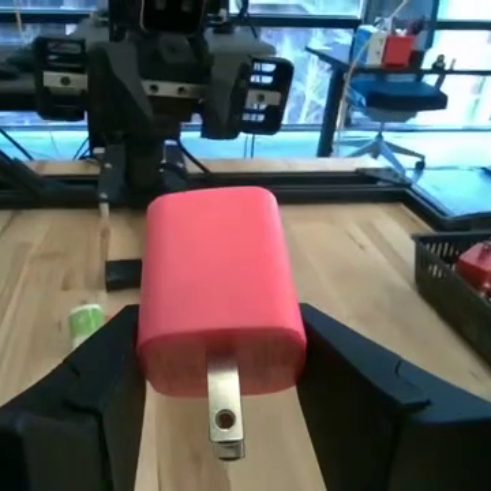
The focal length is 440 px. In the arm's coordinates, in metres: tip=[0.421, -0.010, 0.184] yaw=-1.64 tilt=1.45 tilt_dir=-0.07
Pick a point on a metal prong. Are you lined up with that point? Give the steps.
Metal prong: at (224, 390)
Going straight down, the gripper lands at: (226, 320)
Gap right in the image ≈ -0.003 m
Gap up in the image ≈ -0.028 m
Image right, in the arm's axes = (cos(yaw), sin(yaw)) = (cos(-1.64), sin(-1.64)) = (-0.069, -0.998)
Image up, in the arm's axes = (-sin(yaw), cos(yaw)) = (0.998, -0.069)
Move = gap right × image right + gap up × image up = -0.003 × (-0.069, -0.998) + (-0.028) × (0.998, -0.069) = (-0.028, 0.005) m
Target = tip + move = (0.421, -0.010) + (-0.028, 0.005) = (0.393, -0.005) m
Distance to move = √((-0.028)² + 0.005²) = 0.028 m
Lined up (within 0.02 m)? 0.028 ≥ 0.02, so no
